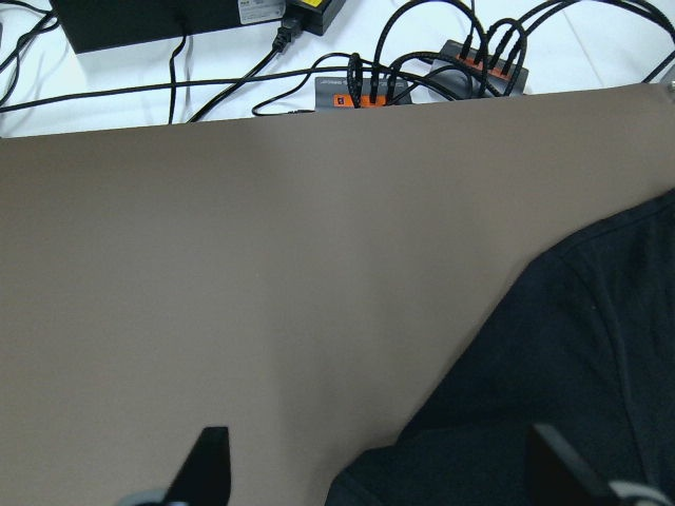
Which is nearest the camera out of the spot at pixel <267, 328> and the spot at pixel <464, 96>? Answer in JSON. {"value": "spot at pixel <267, 328>"}
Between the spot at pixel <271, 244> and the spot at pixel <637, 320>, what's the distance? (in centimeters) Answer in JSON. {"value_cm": 22.7}
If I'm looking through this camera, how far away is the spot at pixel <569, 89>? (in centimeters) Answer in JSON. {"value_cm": 42.8}
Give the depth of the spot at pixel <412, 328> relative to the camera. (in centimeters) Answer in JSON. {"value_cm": 28.4}
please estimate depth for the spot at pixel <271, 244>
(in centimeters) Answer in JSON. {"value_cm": 30.1}
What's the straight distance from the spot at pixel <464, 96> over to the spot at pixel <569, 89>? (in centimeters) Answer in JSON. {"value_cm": 10.2}
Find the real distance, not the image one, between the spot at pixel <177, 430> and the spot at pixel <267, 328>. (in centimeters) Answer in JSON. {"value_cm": 6.9}
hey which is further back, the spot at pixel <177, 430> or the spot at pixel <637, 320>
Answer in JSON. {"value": "spot at pixel <637, 320>"}
